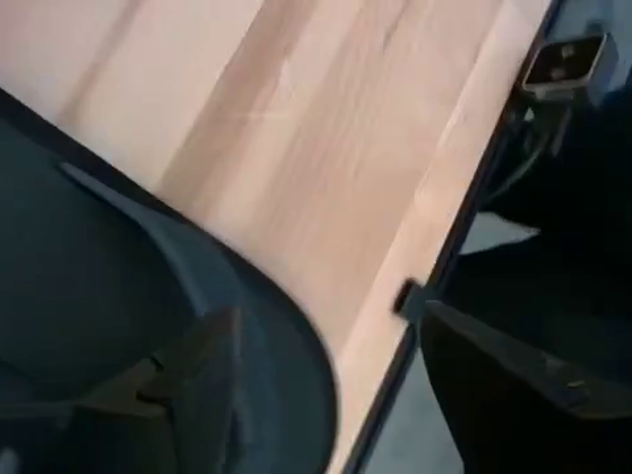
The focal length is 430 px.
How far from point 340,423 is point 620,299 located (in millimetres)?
349

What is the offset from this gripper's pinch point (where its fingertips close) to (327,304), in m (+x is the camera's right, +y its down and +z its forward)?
(0.002, 0.016, 0.121)

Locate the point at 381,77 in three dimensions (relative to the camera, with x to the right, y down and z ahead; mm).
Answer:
(35, -86, 233)

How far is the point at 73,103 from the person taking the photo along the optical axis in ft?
0.511

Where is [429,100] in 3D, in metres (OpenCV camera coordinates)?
(0.066, -0.080, 0.255)

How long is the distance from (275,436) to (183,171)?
14.6 centimetres

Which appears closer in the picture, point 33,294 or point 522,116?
point 33,294

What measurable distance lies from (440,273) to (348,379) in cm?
8.9

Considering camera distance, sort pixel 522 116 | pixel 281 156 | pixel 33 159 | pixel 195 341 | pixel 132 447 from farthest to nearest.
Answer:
1. pixel 522 116
2. pixel 281 156
3. pixel 33 159
4. pixel 195 341
5. pixel 132 447

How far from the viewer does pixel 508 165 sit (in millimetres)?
288

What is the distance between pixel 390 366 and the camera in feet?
0.857

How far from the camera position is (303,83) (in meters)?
0.208

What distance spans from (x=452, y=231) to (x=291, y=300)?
0.120 m

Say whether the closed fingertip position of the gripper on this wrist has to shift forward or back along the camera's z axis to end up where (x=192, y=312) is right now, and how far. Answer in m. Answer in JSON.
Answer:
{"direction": "forward", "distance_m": 0.078}

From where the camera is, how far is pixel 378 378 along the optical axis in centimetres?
25.7

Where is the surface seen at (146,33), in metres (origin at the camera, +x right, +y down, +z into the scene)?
(-0.068, -0.081, 0.167)

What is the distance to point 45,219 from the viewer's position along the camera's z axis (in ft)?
0.505

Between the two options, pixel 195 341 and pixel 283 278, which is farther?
pixel 283 278

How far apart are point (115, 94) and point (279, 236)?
0.312ft

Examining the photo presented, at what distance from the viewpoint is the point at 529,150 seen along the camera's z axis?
11.12 inches

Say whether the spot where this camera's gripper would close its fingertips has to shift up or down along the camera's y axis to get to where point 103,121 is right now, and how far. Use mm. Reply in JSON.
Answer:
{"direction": "up", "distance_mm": 65}

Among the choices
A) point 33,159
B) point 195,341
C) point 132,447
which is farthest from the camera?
point 33,159

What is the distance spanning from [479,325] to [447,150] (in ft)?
0.640

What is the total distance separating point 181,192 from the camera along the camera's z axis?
18.1 centimetres

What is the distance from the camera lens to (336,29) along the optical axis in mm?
215

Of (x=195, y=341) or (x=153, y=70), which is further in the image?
(x=153, y=70)

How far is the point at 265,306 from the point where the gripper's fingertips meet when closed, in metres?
0.105
